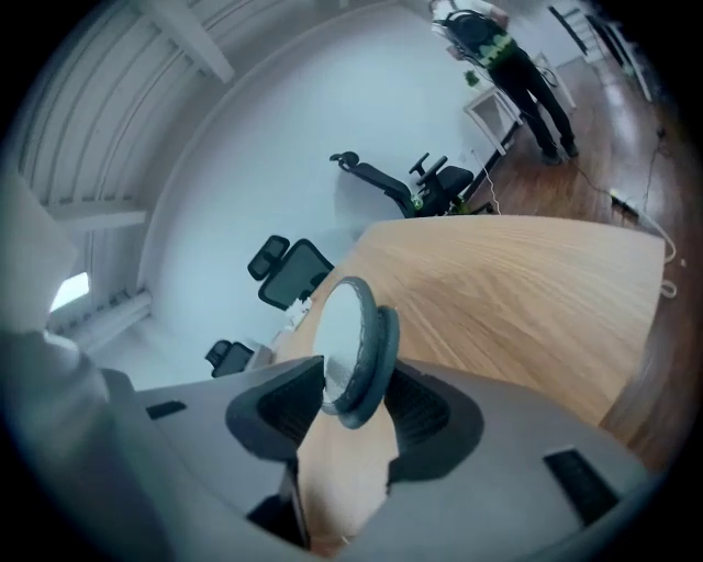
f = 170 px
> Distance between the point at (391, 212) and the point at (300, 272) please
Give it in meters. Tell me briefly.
Around 1.01 metres, point to point.
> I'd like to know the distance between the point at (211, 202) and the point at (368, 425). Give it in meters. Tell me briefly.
Somewhere around 1.97 metres.
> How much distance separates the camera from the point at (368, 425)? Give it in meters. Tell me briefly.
0.13 metres from the camera.
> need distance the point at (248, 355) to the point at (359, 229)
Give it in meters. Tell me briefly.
1.72 metres or so.
